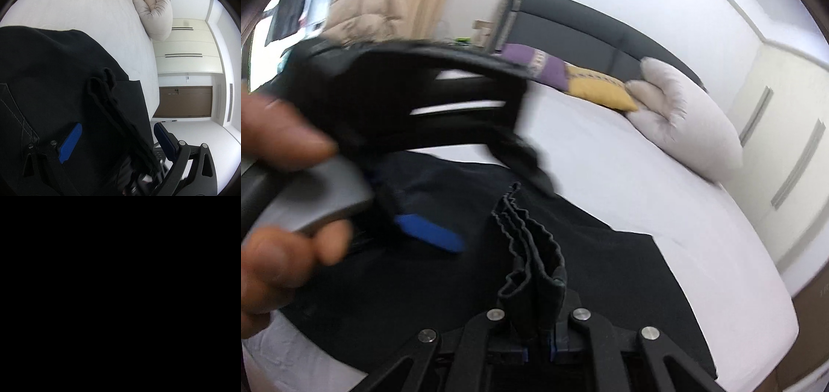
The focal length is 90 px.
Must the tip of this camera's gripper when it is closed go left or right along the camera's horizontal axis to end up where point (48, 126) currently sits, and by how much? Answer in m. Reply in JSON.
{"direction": "left", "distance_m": 0.085}

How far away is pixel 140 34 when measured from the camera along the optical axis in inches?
24.27

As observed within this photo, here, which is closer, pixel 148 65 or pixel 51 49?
pixel 51 49

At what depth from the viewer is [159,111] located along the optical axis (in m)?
2.672

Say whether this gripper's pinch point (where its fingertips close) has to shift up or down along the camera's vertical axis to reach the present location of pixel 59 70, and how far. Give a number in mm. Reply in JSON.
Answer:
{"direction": "up", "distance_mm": 71}

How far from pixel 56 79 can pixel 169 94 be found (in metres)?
2.859

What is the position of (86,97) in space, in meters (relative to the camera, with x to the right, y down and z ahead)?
(-0.048, 0.000, 0.141)

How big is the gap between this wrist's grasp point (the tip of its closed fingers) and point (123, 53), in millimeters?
300

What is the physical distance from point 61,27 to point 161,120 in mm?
3052

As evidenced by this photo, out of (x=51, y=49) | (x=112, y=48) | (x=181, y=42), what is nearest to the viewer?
(x=51, y=49)

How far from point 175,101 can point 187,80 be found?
75.2 cm

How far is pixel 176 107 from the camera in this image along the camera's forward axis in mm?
2414

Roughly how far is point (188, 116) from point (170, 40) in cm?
229.5

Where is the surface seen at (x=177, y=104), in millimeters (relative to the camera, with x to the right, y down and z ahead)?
(1774, 223, 2387)

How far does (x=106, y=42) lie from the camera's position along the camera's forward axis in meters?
0.246

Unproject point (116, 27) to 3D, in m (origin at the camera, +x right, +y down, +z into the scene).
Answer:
(-0.003, -0.280, 0.303)

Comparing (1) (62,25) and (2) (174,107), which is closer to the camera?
(1) (62,25)

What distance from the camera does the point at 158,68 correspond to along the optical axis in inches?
89.17

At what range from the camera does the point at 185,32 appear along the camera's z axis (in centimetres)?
168.4

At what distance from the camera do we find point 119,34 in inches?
12.51

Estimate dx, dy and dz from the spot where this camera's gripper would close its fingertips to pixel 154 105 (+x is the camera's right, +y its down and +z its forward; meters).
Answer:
(0.386, 0.052, 0.786)

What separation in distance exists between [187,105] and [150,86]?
7.761 feet

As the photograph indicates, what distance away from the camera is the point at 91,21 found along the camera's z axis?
0.187 m

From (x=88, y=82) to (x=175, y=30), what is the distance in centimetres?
307.5

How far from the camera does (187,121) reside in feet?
7.364

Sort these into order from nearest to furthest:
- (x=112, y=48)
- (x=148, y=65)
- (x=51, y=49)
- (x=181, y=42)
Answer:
(x=51, y=49), (x=112, y=48), (x=148, y=65), (x=181, y=42)

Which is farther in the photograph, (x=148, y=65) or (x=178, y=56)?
(x=178, y=56)
